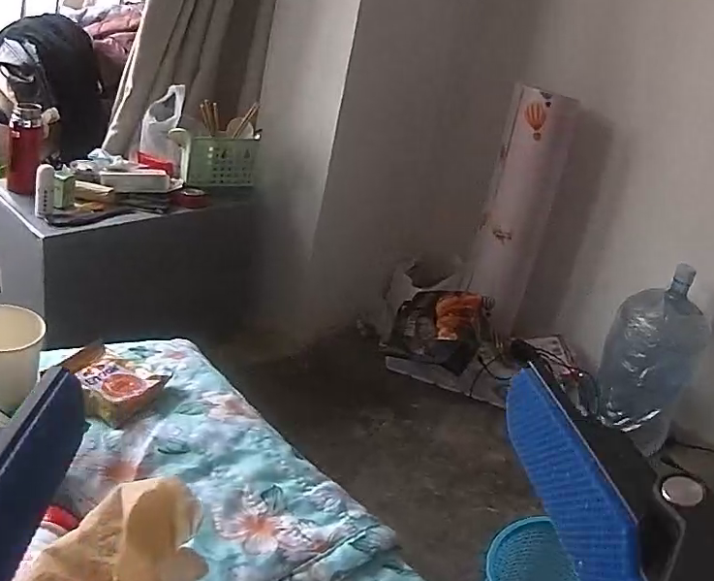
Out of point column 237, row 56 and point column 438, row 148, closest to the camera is point column 237, row 56.
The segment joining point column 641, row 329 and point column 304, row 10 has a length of 1.2 meters.
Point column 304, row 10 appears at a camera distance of 1.4 meters.
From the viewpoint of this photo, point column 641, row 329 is 1.4 meters away.
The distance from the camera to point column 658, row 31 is 1.4 meters.
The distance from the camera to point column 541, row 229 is 1.6 meters.
